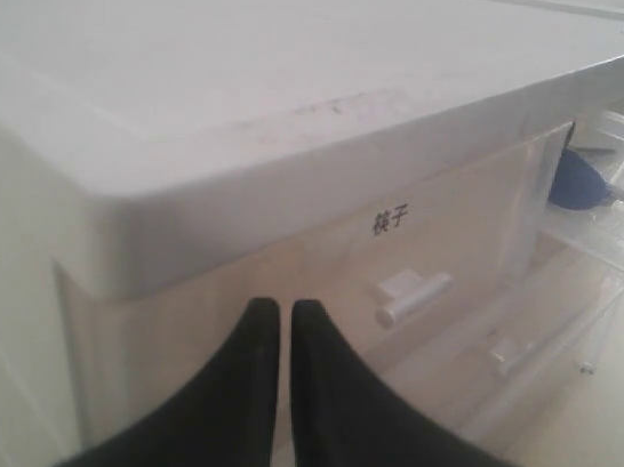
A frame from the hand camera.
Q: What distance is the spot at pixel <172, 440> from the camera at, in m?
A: about 0.06 m
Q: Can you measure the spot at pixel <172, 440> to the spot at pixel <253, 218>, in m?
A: about 0.04 m
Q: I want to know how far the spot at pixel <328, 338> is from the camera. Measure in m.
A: about 0.10 m
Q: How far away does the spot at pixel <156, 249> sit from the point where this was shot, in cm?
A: about 8 cm
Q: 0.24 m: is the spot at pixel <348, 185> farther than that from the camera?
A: no
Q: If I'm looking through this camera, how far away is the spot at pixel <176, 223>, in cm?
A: about 8 cm
